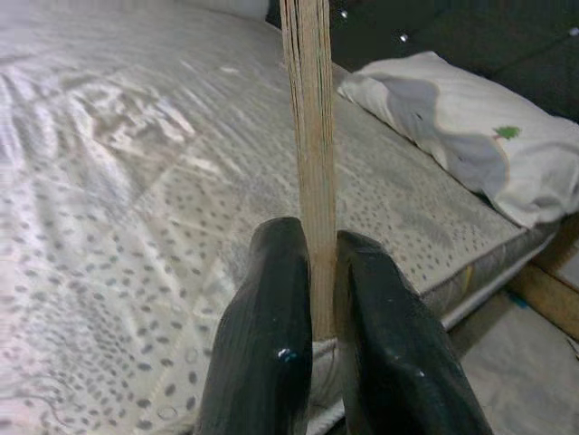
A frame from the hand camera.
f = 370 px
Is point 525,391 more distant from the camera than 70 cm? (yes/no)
yes
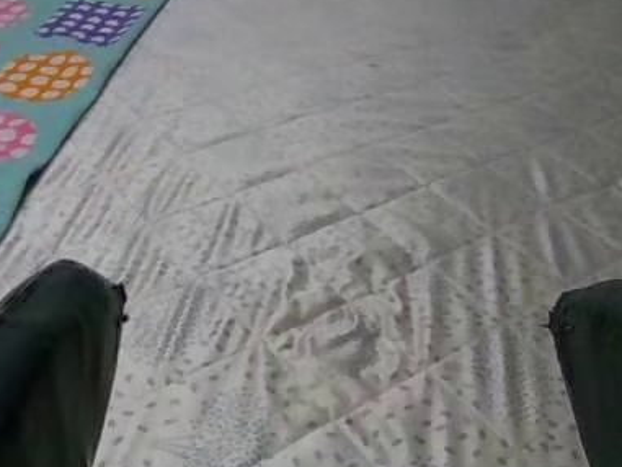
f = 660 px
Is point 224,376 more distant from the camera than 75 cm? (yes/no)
no
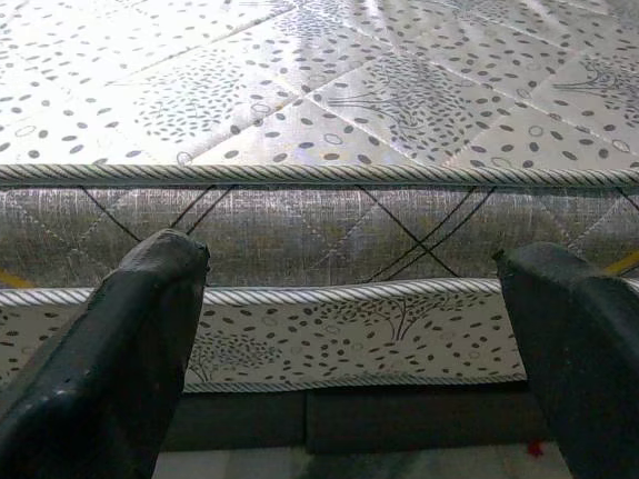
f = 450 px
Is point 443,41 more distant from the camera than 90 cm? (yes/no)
no
